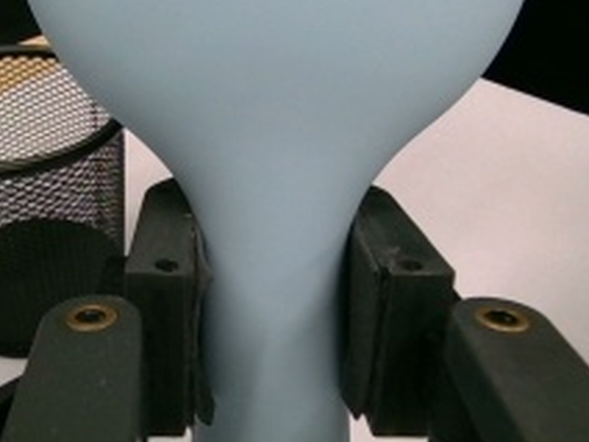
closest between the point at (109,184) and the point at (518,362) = point at (518,362)
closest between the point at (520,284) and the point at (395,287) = point at (395,287)
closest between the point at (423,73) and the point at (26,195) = point at (423,73)
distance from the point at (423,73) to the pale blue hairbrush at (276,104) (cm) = 2.0
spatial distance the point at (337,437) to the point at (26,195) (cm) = 14.0
